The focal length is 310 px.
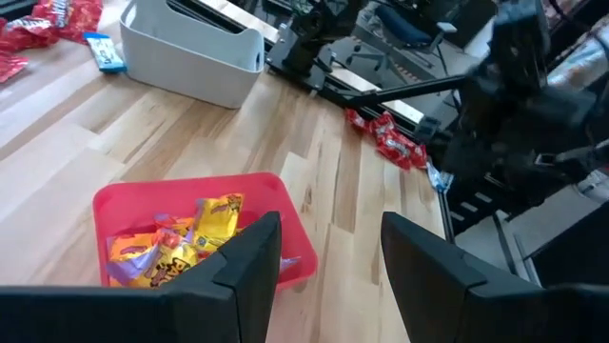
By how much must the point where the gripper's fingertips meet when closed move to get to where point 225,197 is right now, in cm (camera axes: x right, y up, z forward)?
(-10.0, -0.7, 22.9)

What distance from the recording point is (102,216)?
10.42 inches

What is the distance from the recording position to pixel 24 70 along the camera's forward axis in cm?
37.4

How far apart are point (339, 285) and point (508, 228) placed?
8.787ft

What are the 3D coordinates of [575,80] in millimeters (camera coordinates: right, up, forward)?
(1865, 649, 2116)

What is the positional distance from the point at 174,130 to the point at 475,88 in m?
0.417

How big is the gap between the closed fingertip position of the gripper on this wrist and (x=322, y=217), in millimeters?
339

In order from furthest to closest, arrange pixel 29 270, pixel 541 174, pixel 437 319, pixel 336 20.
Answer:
pixel 541 174 → pixel 336 20 → pixel 29 270 → pixel 437 319

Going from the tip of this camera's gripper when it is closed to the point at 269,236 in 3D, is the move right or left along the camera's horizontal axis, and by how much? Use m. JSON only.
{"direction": "left", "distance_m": 0.020}

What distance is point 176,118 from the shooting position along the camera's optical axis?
437mm

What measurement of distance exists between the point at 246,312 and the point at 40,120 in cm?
41.1

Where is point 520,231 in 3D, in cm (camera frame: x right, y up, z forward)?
(180.3, -47.7, 256.6)

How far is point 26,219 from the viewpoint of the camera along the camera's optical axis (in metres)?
0.281

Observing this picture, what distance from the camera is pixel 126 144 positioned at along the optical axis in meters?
0.375

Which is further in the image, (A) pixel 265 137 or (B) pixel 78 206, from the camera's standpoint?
(A) pixel 265 137

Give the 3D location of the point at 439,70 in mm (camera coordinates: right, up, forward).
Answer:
(1607, 1260, 3715)

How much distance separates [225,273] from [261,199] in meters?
0.306

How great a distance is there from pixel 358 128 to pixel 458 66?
4056 millimetres

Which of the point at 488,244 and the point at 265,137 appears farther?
the point at 488,244

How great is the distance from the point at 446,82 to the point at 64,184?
0.616 metres

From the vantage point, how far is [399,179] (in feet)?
1.945

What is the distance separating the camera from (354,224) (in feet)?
1.529

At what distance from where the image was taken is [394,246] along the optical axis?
0.305 ft

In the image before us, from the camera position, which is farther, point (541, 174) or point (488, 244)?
point (488, 244)

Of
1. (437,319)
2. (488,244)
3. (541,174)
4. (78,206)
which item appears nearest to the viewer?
(437,319)

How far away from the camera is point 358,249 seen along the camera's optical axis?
0.439m

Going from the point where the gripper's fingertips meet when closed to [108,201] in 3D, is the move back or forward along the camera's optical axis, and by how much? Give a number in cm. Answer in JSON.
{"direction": "forward", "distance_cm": 16.2}
